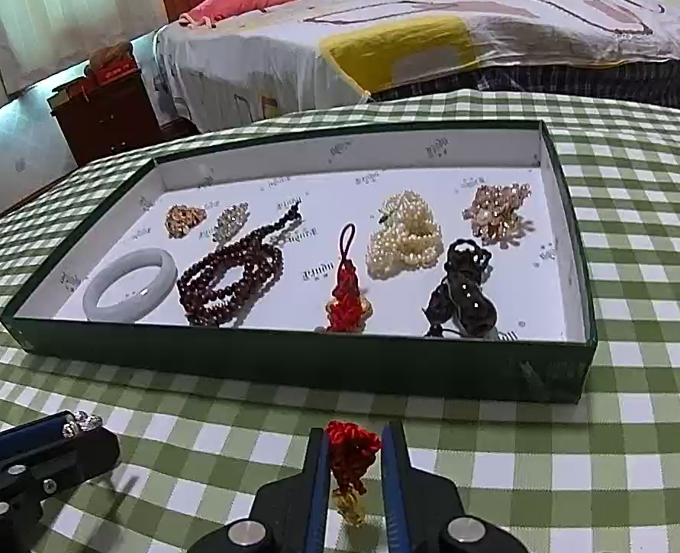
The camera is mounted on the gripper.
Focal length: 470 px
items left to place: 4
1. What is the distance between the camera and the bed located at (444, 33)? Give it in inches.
Roughly 22.0 in
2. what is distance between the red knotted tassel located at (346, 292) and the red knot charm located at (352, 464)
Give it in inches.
Roughly 4.1 in
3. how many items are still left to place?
there are 4 items left to place.
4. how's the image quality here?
a bit soft and grainy
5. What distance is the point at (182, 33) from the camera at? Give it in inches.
Roughly 65.9 in
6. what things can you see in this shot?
there's a shallow box of beaded jewelry and a pale bangle on a checkered cloth, with gripper jaws in front and a bed behind.
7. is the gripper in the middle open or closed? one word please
closed
